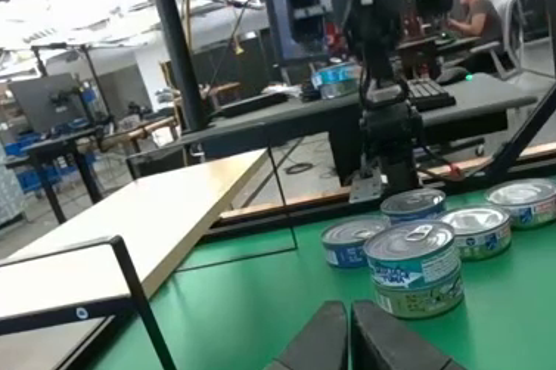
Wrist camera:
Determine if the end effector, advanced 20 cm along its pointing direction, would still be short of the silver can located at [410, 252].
yes
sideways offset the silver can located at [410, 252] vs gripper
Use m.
Around 0.083 m right.
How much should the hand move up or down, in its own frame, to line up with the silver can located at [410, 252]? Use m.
The gripper should go 0.104 m down.
